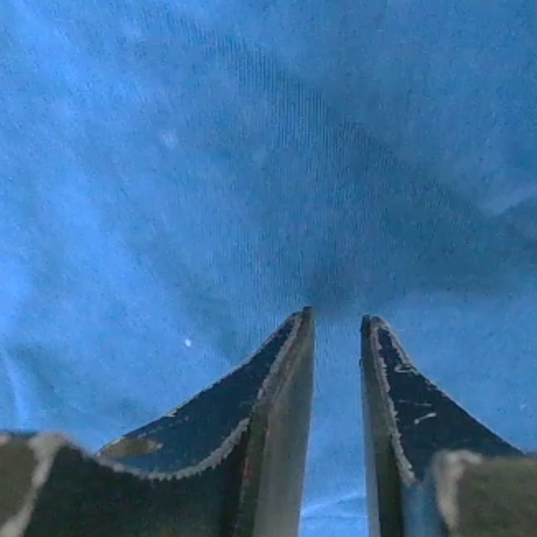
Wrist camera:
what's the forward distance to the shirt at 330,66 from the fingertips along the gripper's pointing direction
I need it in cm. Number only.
3

